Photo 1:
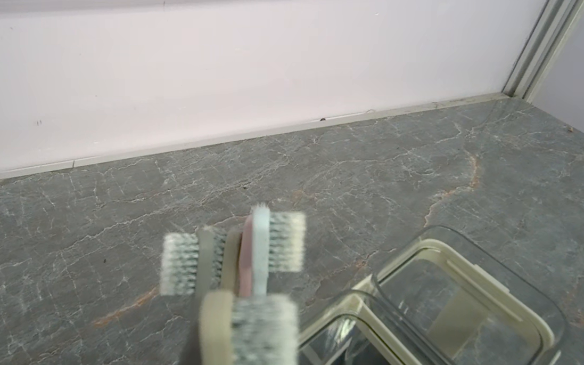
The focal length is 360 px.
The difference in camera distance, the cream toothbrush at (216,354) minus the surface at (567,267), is -0.343m.
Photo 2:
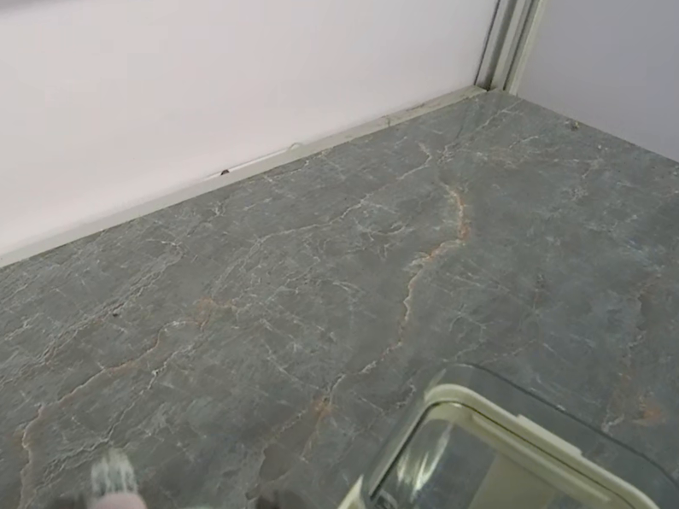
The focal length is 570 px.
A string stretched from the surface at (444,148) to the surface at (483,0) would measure 0.206m.
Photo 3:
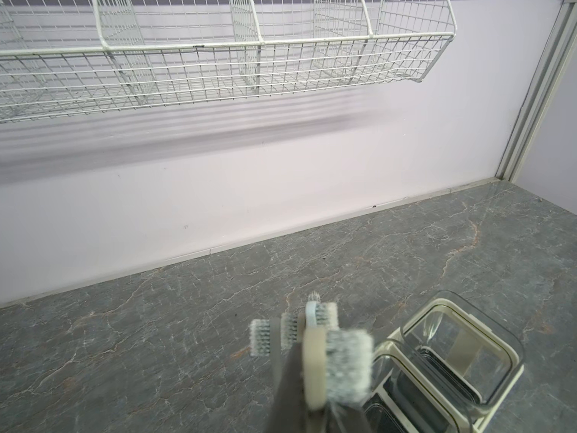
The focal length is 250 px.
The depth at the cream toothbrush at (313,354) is 0.074m.
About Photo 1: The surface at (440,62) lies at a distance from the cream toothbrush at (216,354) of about 0.635m.
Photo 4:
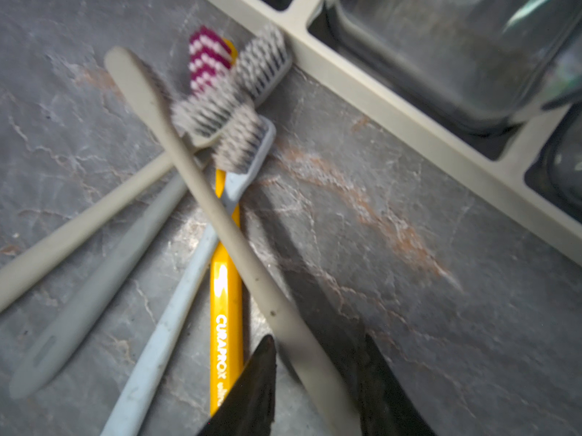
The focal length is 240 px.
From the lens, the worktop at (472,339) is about 0.088m away.
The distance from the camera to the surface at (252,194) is 0.101m.
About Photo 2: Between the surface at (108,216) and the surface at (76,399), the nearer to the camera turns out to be the surface at (76,399).
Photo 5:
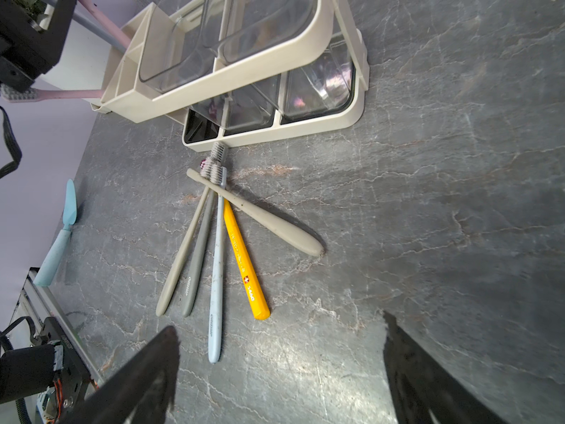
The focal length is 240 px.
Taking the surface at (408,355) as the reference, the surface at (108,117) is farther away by 0.427m.
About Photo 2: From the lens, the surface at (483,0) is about 0.703m away.
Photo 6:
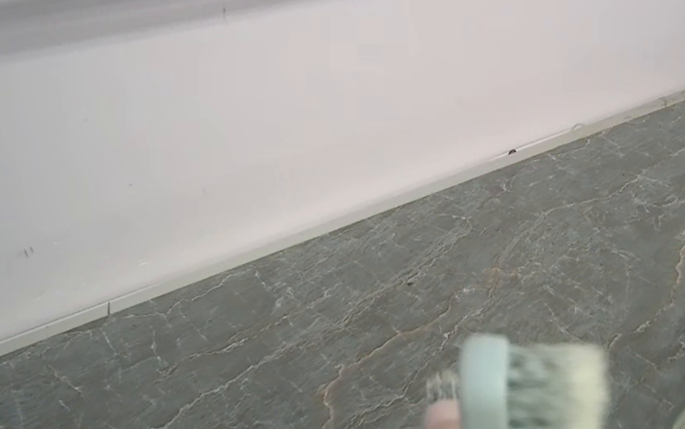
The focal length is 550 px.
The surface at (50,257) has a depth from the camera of 0.430m.
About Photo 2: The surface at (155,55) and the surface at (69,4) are 0.082m apart.
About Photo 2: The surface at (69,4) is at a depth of 0.354m.
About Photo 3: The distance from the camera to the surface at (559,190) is 0.534m.
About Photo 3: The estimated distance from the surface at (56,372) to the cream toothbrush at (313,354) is 0.405m.
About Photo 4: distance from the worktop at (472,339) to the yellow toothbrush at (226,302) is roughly 0.095m
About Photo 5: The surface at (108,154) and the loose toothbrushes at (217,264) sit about 0.397m from each other.
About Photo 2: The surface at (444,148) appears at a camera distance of 0.604m.
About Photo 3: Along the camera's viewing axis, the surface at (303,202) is 0.519m out.
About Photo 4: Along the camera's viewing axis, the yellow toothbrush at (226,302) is 0.098m out.
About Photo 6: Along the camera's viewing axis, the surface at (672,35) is 0.544m out.
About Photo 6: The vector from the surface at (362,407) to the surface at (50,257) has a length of 0.241m.
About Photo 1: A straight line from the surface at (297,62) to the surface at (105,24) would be 0.253m long.
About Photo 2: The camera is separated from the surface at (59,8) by 0.349m.
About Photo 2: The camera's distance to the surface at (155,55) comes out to 0.423m.
